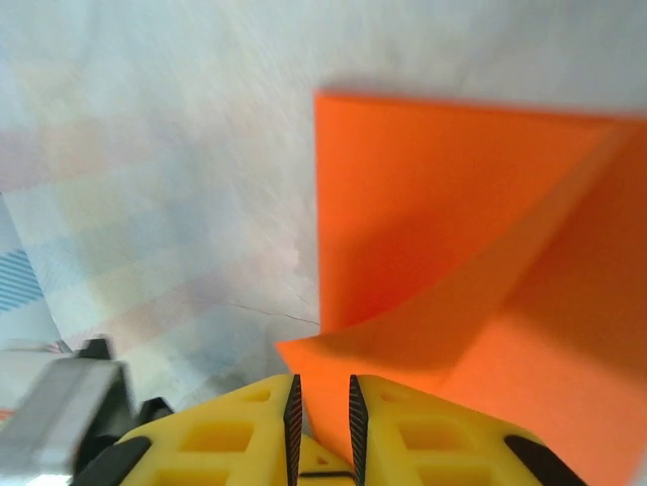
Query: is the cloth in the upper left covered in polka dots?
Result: no, it has a faint pastel checked pattern rather than polka dots.
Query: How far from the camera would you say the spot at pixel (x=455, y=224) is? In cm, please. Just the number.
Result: 9.6
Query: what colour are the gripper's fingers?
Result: the gripper's fingers are yellow with black ridged tips.
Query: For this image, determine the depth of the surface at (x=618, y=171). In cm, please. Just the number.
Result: 7.1
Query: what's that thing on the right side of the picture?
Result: it looks like a folded sheet of orange paper.
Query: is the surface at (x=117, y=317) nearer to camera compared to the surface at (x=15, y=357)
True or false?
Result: false
